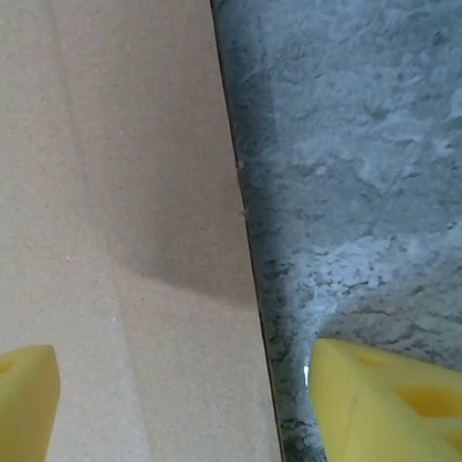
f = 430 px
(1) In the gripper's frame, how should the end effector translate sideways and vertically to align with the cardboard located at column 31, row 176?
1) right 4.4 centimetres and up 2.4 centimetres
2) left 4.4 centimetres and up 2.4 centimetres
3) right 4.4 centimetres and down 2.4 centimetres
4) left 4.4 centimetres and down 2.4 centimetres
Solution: 2
